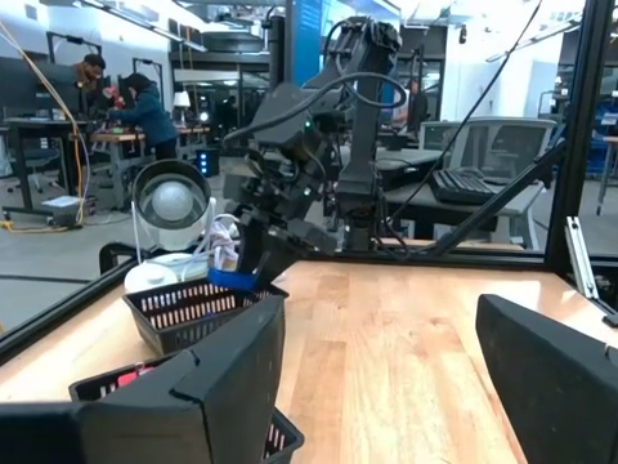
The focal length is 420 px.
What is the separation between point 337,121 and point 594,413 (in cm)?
49.1

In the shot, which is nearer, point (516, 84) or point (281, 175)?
point (281, 175)

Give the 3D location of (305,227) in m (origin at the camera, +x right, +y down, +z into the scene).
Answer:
(-0.003, -0.005, 0.478)

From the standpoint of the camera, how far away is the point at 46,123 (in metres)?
3.66

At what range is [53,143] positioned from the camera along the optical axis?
13.173 feet

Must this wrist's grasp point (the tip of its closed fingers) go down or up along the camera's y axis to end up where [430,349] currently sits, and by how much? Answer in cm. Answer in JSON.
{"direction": "down", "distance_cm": 11.8}

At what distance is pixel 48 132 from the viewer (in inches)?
147.68

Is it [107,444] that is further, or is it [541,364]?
[541,364]

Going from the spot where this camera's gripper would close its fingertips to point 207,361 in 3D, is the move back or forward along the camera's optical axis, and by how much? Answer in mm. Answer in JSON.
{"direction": "back", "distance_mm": 37}

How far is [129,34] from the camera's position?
507.7 cm

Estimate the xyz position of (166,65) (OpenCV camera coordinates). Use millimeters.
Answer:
(-1747, -2061, 5300)

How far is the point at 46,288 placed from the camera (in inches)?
108.38

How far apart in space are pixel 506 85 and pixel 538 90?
33.2 centimetres

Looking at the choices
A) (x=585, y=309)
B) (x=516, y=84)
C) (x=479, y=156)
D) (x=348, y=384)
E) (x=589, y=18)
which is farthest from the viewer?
(x=516, y=84)

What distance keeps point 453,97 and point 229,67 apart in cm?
274.4

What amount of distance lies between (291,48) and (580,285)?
2.924ft

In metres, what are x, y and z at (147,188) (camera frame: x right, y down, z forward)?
(-0.242, -0.065, 0.650)

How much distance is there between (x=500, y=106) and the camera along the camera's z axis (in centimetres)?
441.7

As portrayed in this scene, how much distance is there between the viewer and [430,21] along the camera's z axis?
425.2cm

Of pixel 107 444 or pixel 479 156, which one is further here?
pixel 479 156

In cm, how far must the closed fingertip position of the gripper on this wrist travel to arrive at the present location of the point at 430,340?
42.6

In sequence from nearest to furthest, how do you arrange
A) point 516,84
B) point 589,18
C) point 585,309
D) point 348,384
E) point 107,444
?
1. point 107,444
2. point 348,384
3. point 585,309
4. point 589,18
5. point 516,84

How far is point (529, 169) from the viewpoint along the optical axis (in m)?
0.71

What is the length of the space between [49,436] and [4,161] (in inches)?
216.38

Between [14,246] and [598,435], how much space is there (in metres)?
4.16

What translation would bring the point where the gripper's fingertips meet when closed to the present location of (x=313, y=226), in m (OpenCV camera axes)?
(-0.012, -0.027, 0.372)

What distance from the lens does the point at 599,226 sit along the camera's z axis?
11.867ft
